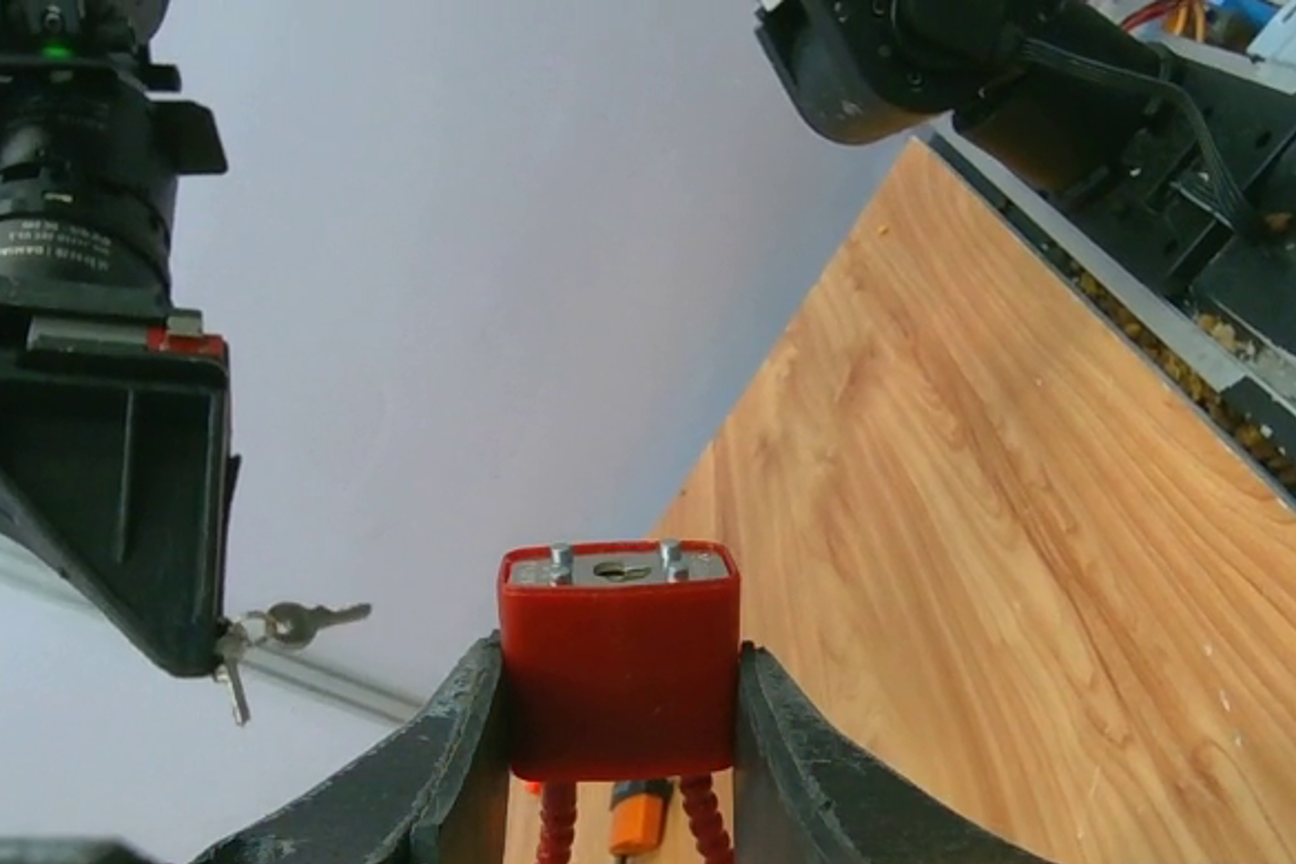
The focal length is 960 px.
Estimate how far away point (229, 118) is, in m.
0.678
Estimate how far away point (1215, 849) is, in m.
0.235
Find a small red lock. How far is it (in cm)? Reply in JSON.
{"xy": [616, 610], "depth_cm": 12.8}
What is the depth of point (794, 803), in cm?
9.1
